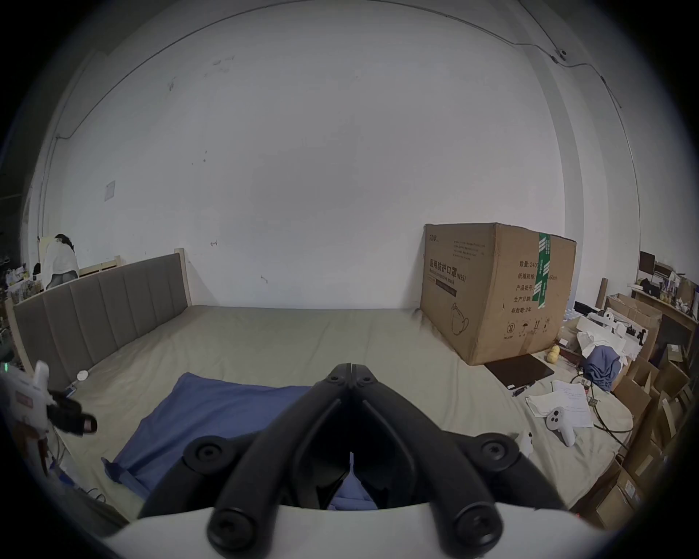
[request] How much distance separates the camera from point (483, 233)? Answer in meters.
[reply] approximately 0.584 meters
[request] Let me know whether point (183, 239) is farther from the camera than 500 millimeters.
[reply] yes
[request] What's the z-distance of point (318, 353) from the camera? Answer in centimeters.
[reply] approximately 72.5 centimeters
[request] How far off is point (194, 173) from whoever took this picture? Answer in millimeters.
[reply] approximately 983 millimeters
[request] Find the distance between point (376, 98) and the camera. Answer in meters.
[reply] approximately 0.912 meters
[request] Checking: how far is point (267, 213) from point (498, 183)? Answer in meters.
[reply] approximately 1.457 meters
